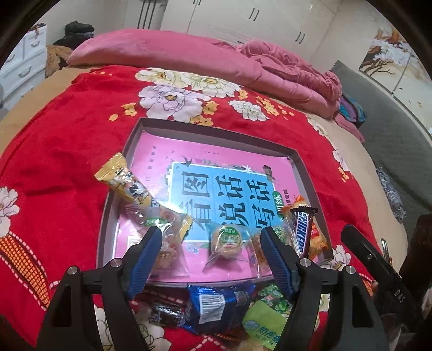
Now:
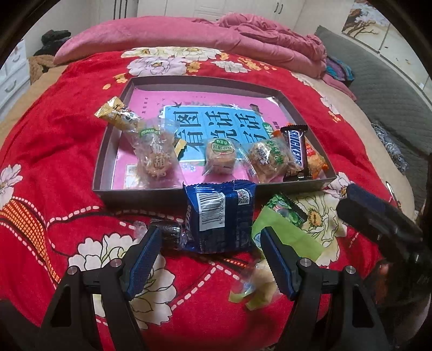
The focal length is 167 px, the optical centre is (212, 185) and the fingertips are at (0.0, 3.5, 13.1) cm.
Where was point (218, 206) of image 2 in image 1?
[218, 309]
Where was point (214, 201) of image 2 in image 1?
[214, 305]
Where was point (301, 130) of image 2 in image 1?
[311, 213]
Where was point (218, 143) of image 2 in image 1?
[226, 232]
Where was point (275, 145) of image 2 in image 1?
[282, 235]
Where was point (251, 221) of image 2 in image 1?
[244, 314]
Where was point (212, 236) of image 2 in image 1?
[209, 325]
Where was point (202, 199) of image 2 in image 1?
[204, 303]
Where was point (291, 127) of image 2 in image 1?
[301, 208]
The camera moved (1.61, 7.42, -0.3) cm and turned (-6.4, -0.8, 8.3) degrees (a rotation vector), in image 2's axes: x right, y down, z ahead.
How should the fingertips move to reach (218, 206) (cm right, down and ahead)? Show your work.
Match in image 1: (218, 309)
Lens distortion: too large to triangulate
Depth by eye: about 12.8 cm
Right of the camera = (x - centre x) * depth / focal length = (218 - 212) * 12.8 / 167 = 0.5 cm
Down from the camera = (y - centre y) * depth / focal length = (206 - 185) * 12.8 / 167 = 1.6 cm
Offset = (right, down, depth) - fingertips = (0.5, 1.6, 12.8) - (0.0, 3.5, 13.1) = (0.5, -1.9, -0.3) cm
Would closing now pinch that exact spot? no
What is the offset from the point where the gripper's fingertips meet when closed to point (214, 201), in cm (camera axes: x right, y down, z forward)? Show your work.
Match in image 1: (214, 305)
Lens distortion: too large to triangulate
Depth by eye: about 12.6 cm
Right of the camera = (x - centre x) * depth / focal length = (214 - 212) * 12.6 / 167 = 0.2 cm
Down from the camera = (y - centre y) * depth / focal length = (201 - 185) * 12.6 / 167 = 1.2 cm
Offset = (right, down, depth) - fingertips = (0.2, 1.2, 12.6) - (0.0, 3.5, 13.1) = (0.2, -2.3, -0.5) cm
Would closing now pinch that exact spot? no
